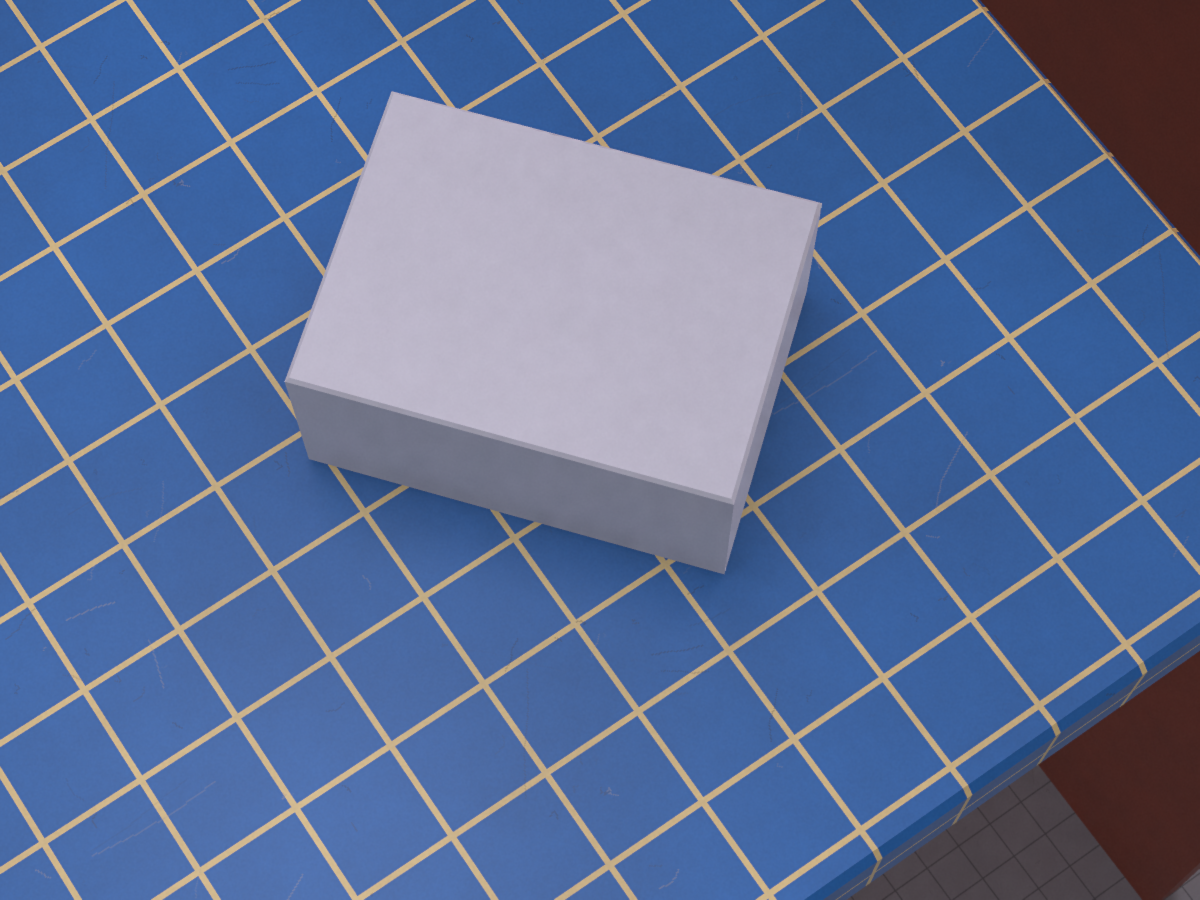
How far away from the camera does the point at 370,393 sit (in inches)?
19.70

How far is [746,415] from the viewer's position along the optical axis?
19.62 inches

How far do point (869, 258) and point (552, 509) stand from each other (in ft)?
0.32

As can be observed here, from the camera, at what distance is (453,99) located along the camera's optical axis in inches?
22.67

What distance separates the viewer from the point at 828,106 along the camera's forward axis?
0.57 m

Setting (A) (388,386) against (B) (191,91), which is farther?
(B) (191,91)

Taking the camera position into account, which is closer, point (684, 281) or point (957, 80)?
point (684, 281)

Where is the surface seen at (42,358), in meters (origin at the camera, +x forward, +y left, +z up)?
(0.553, 0.124, 0.020)

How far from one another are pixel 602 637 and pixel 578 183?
9.6cm

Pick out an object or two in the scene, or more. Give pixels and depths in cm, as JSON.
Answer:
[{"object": "box", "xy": [554, 330], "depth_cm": 50.5}]

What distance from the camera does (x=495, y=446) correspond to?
50.1 centimetres

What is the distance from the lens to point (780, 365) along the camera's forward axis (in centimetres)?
52.9

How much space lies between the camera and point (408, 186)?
517 millimetres

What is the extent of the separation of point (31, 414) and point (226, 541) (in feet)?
0.17

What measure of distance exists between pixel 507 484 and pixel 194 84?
132mm

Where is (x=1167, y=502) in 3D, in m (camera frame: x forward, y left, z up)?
(0.540, -0.123, -0.011)

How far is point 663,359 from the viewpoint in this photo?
1.650 ft

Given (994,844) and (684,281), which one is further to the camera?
(994,844)
